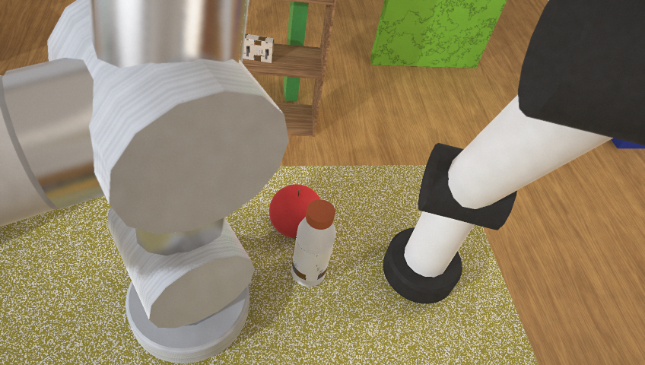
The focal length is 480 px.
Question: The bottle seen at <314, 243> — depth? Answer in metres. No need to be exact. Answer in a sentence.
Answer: The camera is 0.51 metres from the bottle seen at <314, 243>.

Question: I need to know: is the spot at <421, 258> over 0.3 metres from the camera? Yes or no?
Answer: Yes.

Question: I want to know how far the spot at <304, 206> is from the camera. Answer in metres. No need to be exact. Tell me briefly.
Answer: Somewhere near 0.58 metres.

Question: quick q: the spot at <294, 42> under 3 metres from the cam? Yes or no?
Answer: Yes.

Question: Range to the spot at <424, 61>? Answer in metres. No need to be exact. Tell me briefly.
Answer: Roughly 1.95 metres.

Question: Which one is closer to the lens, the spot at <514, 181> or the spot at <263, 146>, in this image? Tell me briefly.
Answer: Should be the spot at <263, 146>.

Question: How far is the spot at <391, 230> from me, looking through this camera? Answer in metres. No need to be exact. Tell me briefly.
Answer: Looks like 0.65 metres.

